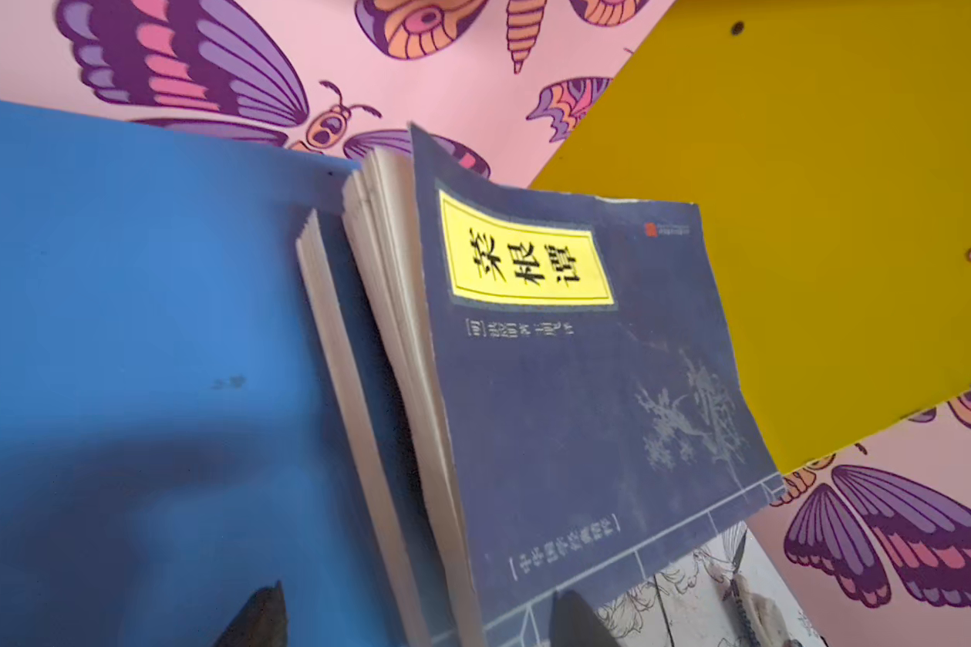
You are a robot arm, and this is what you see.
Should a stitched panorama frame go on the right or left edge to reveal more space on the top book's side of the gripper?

right

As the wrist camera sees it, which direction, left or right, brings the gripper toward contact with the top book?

right

